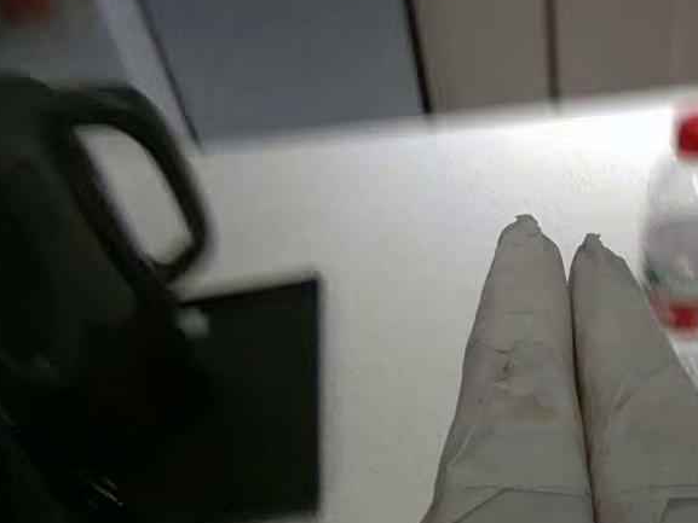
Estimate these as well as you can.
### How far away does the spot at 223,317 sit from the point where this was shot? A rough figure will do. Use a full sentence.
In camera coordinates, the spot at 223,317 has a depth of 27 inches.

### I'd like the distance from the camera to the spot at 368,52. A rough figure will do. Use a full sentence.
The estimated depth of the spot at 368,52 from the camera is 75 inches.

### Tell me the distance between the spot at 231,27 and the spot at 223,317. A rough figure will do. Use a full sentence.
The direct distance between the spot at 231,27 and the spot at 223,317 works out to 54 inches.

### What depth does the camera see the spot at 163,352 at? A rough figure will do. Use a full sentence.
Relative to the camera, the spot at 163,352 sits at a depth of 23 inches.

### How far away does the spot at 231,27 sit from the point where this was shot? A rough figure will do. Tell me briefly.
The spot at 231,27 sits 76 inches from the camera.

